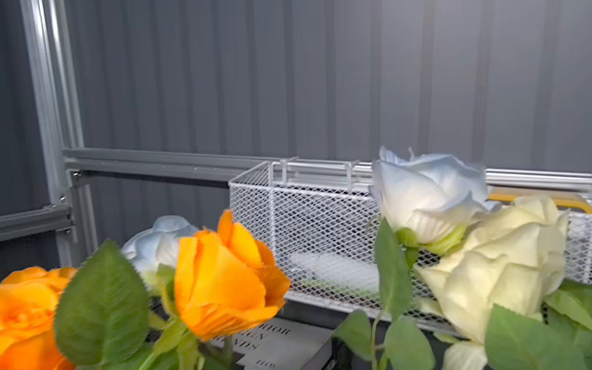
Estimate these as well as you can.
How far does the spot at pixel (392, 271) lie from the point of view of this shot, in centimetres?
It's 20.6 centimetres away.

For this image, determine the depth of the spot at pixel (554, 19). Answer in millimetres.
Looks like 346 millimetres.

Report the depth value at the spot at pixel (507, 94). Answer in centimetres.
Somewhere near 37.0 centimetres.

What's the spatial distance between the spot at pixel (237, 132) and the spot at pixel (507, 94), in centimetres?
They're about 32.9 centimetres apart.

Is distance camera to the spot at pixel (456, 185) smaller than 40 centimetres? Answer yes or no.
Yes

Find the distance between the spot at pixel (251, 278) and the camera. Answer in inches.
7.6 inches from the camera.

